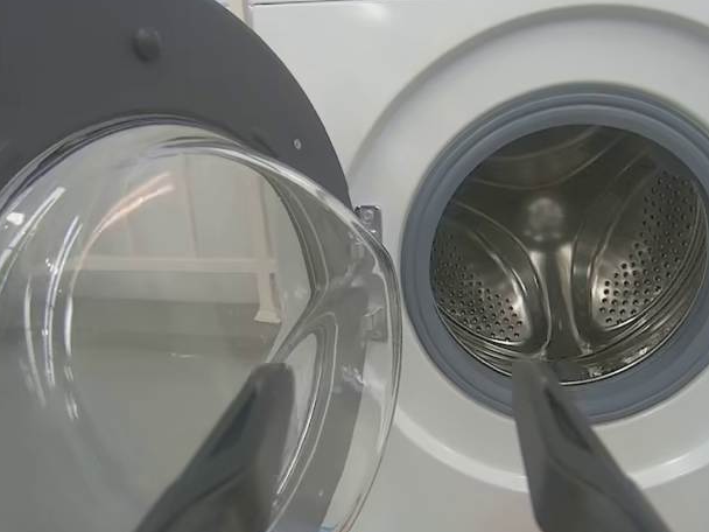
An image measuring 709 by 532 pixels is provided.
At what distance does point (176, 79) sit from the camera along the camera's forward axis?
31.5cm

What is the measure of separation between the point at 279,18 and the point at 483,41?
0.18m

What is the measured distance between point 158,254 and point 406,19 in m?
0.32

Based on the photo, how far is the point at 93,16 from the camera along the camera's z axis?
269mm

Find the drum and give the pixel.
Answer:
[575,251]

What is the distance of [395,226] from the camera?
554 millimetres

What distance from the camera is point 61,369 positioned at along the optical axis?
0.818 ft

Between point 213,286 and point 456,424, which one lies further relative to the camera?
point 456,424

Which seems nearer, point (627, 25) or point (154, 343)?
point (154, 343)

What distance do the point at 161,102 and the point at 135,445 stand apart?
17.2 cm

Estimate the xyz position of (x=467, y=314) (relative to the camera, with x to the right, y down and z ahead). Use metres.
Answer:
(0.118, 0.051, 0.597)

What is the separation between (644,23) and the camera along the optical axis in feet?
1.49

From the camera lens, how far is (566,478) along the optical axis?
0.250ft

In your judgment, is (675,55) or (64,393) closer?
(64,393)

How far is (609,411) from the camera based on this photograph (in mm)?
557

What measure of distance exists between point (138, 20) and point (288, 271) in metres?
0.16

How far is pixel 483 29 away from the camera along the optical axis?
0.47 meters

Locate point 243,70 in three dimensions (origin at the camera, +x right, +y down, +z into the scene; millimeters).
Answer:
(-68, -120, 359)
